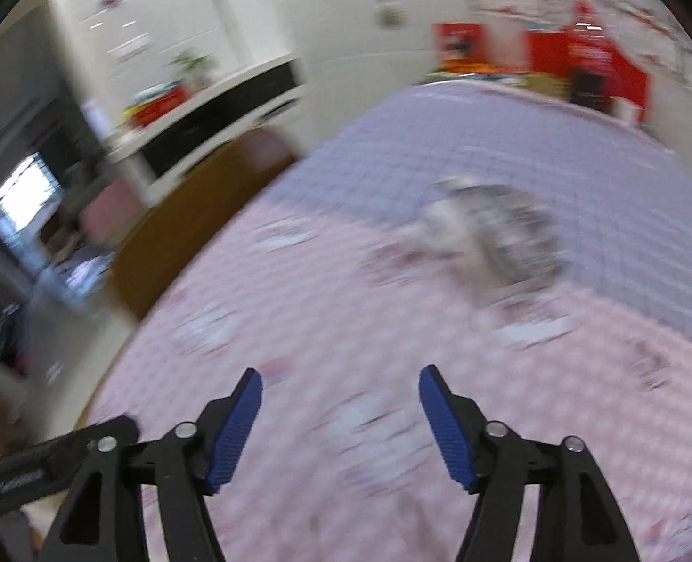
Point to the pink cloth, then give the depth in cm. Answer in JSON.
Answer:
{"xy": [312, 322], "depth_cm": 28.1}

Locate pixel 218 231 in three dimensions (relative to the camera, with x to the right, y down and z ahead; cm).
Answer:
(-21.2, -8.6, 44.9)

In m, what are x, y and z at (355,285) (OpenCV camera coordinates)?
(0.010, 0.004, 0.298)

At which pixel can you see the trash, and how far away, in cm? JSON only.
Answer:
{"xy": [491, 232], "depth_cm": 24.6}

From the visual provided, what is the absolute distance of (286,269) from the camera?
33.6 centimetres

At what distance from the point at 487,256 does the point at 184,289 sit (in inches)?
14.55

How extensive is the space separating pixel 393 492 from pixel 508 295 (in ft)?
0.67

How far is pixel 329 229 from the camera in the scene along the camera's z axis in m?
0.36

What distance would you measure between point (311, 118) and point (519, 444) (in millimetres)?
1565

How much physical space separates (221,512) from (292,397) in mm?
131

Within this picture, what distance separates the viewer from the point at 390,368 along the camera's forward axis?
23.5 cm

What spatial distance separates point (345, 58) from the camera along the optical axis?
1025mm

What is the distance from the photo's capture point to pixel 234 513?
17.4cm

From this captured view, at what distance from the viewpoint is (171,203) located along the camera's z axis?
406 mm

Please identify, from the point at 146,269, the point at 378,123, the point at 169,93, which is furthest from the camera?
the point at 169,93

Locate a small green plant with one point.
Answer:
[193,65]

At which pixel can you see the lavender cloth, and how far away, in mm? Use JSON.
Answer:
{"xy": [549, 138], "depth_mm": 423}

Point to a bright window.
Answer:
[21,203]

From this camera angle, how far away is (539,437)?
0.16 meters

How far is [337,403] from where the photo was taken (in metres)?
0.23

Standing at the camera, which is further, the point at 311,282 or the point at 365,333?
the point at 311,282
